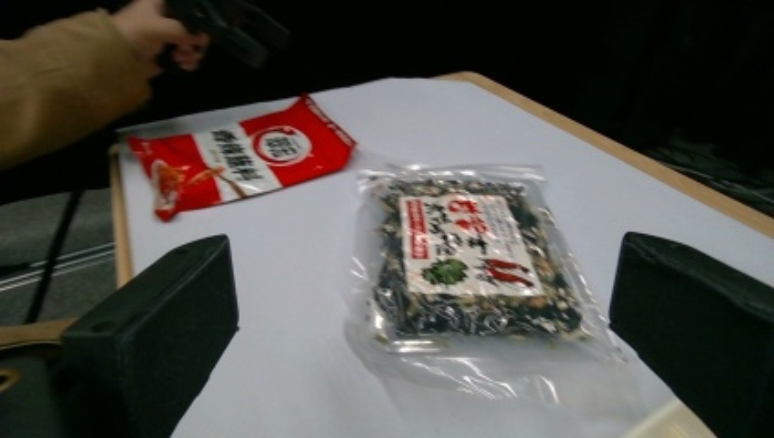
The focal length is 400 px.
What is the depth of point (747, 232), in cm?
36.9
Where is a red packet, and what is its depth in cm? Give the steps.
Pixel: (210, 168)
Edges: (150, 178), (338, 126)
Apparent size = sqrt((338 - 150)^2 + (178 - 126)^2) = 195 px
True size ≈ 21.0 cm
Distance from the camera = focal length * true size / apparent size = 400 * 21.0 / 195 = 43.1 cm
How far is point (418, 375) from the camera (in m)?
0.251
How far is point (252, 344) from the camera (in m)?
0.266
